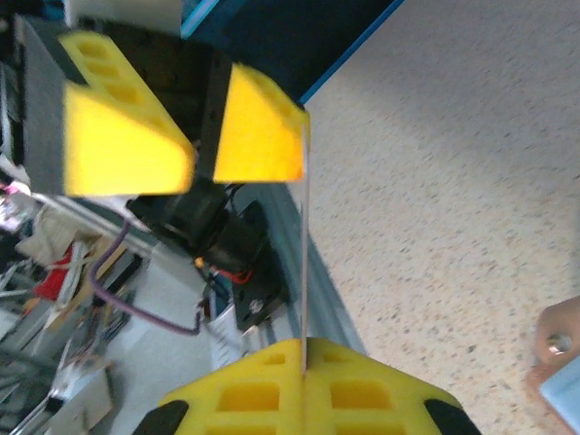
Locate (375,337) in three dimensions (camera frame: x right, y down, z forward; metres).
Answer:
(0.064, 0.090, 0.285)

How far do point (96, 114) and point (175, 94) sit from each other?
0.086 meters

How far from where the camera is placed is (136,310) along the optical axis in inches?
12.85

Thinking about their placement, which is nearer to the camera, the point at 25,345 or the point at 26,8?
the point at 26,8

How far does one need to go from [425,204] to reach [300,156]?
8.04 inches

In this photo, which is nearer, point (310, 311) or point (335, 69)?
point (310, 311)

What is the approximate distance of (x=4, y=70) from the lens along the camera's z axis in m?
0.149

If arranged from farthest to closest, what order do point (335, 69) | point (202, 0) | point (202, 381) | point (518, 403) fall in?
1. point (335, 69)
2. point (202, 0)
3. point (518, 403)
4. point (202, 381)

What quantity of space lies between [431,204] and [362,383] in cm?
27.3

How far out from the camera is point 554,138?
27.0 centimetres

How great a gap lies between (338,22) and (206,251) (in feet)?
1.543

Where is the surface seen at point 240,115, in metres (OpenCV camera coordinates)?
(-0.023, -0.047, 0.176)

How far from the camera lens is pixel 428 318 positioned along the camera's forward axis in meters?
0.262

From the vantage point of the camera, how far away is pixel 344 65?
24.12 inches

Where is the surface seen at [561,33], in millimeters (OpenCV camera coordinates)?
(235, -160, 321)

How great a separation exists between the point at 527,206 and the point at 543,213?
12 millimetres

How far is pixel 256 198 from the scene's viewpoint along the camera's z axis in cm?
56.3

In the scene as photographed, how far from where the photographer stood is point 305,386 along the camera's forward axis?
0.066 meters

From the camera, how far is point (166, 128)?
0.112m

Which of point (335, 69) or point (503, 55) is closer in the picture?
point (503, 55)

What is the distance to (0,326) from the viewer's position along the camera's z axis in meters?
4.103

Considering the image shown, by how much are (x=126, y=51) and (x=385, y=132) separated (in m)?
0.319

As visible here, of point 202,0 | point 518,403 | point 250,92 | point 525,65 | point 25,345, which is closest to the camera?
point 250,92
